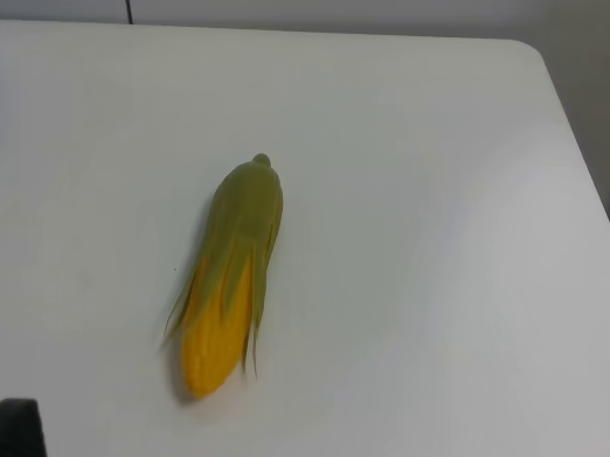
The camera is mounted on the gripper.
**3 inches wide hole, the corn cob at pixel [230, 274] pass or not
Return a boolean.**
True

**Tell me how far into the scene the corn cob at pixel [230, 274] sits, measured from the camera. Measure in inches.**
16.5 inches

